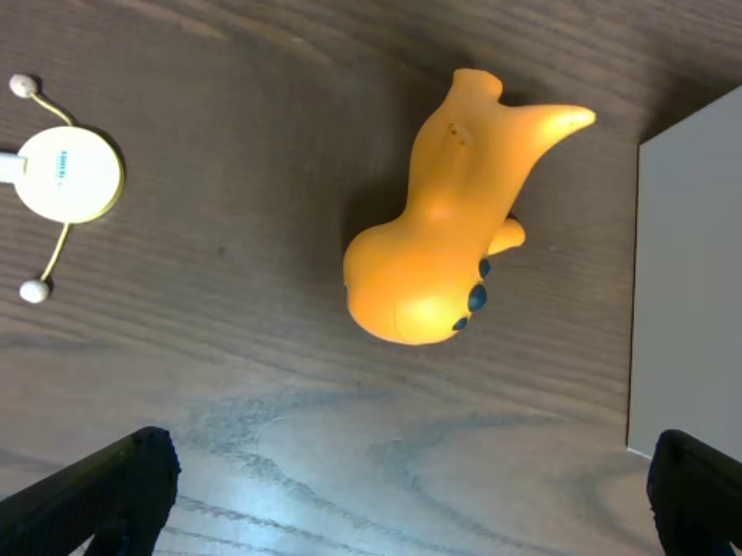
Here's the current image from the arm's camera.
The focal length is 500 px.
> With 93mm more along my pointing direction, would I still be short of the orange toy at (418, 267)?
Yes
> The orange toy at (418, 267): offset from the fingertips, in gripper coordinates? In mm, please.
right by 6; down by 22; forward by 131
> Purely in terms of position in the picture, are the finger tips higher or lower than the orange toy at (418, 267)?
Lower
